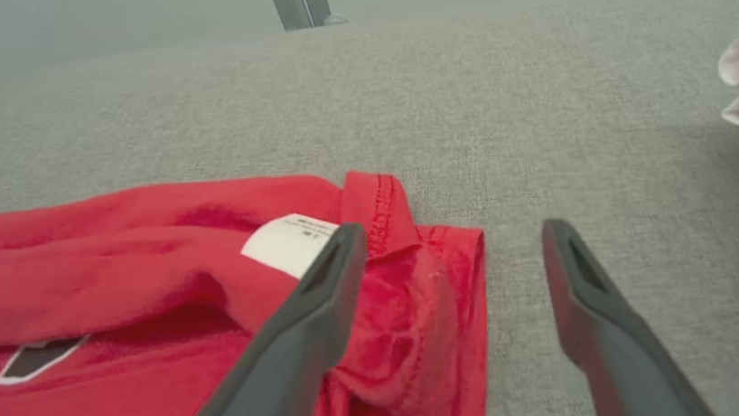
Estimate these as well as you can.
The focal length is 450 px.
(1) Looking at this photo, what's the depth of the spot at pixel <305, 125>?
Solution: Around 9.5 inches.
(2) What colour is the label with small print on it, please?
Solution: White.
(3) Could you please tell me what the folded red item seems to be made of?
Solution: Soft fabric.
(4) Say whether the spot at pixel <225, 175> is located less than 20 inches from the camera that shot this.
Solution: Yes.
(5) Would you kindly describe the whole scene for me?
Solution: A loosely folded red item with a printed label lies on a plain grey surface, filling much of the left side of the view. Two dark, blurred gripper fingers reach in from the bottom. A small part of something pale shows at the right edge, and a grey object is partly visible at the top.
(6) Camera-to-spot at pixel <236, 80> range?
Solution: Around 11.7 inches.
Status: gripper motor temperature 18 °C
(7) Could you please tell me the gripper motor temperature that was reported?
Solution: The reported gripper motor temperature is 18 °C.
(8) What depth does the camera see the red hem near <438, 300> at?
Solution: Around 4.9 inches.
